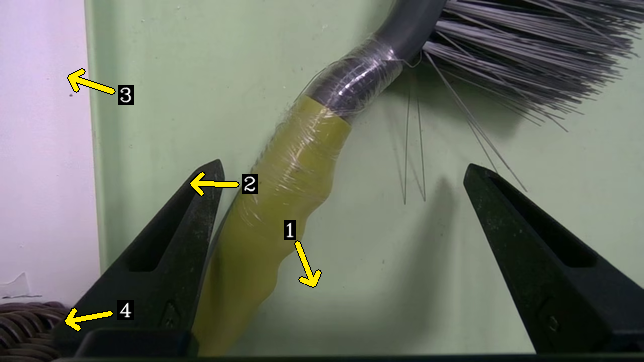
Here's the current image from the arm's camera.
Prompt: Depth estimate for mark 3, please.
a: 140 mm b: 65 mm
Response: a

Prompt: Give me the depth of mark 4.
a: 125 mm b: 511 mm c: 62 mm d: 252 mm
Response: c

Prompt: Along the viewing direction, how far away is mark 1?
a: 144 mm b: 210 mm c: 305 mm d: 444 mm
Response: a

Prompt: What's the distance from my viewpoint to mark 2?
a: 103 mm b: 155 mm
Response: a

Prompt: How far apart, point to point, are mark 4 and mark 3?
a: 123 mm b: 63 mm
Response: a

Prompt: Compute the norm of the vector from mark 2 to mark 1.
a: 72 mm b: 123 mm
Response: a

